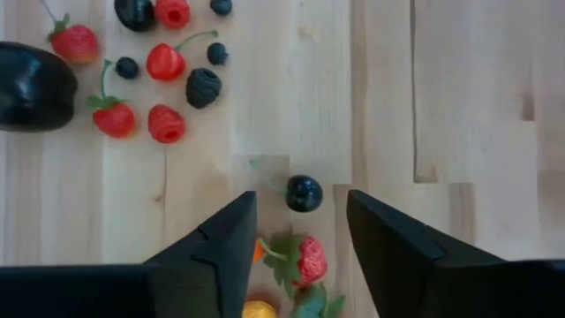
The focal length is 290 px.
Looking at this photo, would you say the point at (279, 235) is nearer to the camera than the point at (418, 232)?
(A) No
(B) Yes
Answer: A
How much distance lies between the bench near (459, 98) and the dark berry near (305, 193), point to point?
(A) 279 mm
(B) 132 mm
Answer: B
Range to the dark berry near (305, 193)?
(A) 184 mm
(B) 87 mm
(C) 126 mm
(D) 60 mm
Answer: A
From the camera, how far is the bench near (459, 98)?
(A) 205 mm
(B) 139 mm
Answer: A
